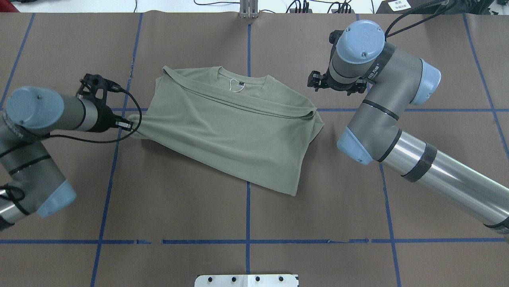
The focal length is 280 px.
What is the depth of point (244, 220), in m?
0.78
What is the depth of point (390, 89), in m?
0.51
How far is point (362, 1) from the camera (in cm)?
120.6
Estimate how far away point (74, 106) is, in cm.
56.1
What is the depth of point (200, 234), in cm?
76.3
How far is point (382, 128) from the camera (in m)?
0.52
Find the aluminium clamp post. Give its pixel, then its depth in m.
(248, 8), 0.990 m
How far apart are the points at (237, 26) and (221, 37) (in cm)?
7.8
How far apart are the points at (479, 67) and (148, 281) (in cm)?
125.4
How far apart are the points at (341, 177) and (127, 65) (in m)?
0.80
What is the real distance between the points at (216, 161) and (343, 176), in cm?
38.2
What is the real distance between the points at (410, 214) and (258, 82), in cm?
60.8
